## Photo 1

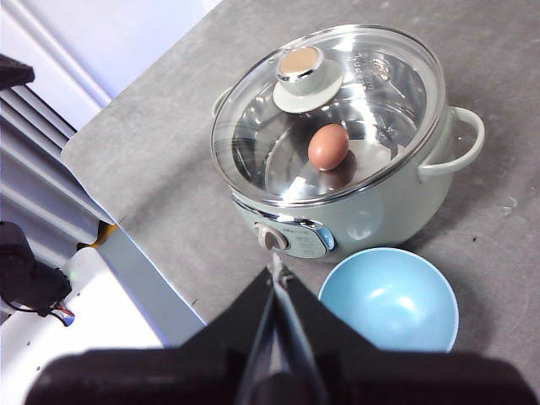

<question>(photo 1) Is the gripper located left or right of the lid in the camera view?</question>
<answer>left</answer>
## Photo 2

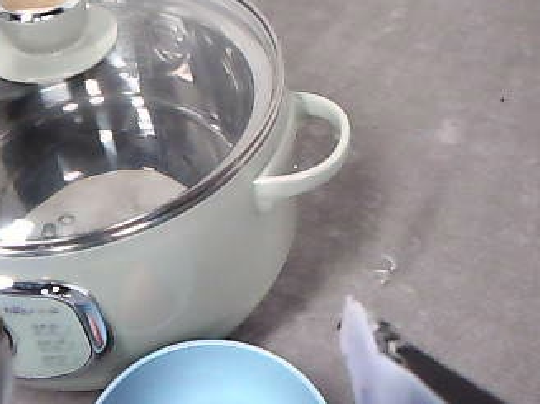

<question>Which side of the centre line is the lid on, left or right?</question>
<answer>left</answer>
